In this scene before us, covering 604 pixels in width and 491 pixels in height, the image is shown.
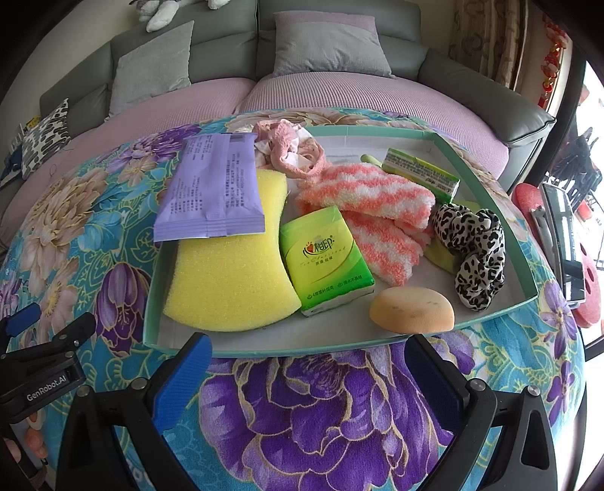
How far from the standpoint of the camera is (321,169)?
16.7cm

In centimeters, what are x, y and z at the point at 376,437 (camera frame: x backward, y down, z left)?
(-10.7, 10.2, -4.2)

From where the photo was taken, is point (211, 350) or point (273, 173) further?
point (273, 173)

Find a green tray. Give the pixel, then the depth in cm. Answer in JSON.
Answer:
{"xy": [154, 287], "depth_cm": 13.7}

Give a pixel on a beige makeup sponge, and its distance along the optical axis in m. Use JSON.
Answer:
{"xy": [411, 309], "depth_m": 0.110}

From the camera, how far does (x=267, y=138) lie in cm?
16.0

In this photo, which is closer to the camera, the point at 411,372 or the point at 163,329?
the point at 411,372

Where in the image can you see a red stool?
(589, 287)

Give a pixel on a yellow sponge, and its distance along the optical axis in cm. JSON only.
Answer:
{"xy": [227, 278], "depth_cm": 11.6}

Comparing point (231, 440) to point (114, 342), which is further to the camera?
point (114, 342)

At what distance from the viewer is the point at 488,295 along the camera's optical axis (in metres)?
0.127

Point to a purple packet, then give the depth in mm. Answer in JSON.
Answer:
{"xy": [211, 189], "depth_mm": 117}

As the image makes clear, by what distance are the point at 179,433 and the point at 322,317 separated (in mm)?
127

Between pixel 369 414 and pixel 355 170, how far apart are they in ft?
0.544

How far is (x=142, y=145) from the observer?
31.2 centimetres

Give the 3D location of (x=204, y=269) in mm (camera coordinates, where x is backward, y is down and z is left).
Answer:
(-117, 1, 55)

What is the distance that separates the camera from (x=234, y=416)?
0.378 ft

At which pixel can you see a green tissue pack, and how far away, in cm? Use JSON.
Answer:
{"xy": [325, 260], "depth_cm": 14.0}

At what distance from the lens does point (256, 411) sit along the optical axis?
0.118 metres

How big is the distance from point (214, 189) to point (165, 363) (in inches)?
3.64

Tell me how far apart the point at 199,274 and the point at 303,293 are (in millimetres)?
60

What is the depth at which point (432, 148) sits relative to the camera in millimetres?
242

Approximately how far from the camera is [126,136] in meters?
0.367
